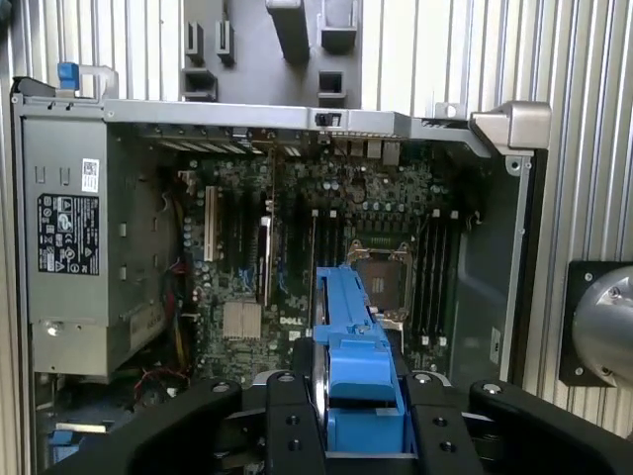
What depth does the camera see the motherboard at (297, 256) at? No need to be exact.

0.46 m

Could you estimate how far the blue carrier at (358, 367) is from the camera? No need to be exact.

0.11 m

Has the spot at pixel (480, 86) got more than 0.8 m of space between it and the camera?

no

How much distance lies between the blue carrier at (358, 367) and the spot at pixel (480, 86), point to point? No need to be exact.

0.44 m

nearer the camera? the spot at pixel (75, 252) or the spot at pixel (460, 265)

the spot at pixel (75, 252)

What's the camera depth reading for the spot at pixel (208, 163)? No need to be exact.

0.45 m

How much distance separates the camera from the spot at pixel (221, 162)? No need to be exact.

0.45 m

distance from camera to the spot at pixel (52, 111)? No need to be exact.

0.30 m

